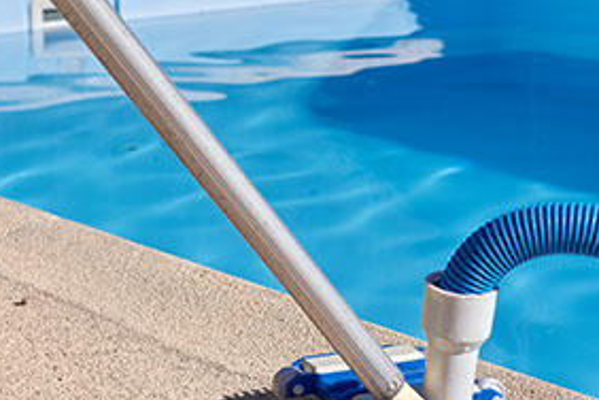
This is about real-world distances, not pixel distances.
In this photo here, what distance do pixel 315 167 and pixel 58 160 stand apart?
1078 millimetres

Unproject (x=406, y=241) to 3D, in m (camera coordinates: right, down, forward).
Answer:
(0.39, 0.15, 5.43)

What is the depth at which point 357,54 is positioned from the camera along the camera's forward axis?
8.38 meters

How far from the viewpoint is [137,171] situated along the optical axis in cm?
620

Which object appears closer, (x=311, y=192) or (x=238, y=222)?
(x=238, y=222)

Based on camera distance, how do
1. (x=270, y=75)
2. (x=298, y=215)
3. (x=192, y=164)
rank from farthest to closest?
(x=270, y=75) → (x=298, y=215) → (x=192, y=164)

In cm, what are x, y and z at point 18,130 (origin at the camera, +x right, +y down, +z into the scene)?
(-125, -31, 674)

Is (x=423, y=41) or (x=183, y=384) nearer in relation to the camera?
(x=183, y=384)

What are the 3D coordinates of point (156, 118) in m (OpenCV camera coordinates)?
(-0.20, -0.11, 2.10)

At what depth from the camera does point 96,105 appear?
7.16m

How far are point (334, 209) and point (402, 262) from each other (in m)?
0.60

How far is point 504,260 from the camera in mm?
2329

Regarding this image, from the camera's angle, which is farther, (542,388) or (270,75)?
(270,75)

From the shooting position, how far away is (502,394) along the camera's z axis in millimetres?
2590

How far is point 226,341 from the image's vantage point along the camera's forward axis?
9.90ft

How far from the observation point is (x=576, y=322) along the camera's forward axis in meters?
4.70

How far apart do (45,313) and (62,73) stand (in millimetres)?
4746

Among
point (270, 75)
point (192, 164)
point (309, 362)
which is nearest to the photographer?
point (192, 164)

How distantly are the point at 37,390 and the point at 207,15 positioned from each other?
6.71m

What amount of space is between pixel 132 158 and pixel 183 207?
0.70 m

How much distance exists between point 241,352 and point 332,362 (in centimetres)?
33

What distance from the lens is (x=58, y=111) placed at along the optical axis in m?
7.04

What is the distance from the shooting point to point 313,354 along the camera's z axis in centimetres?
294
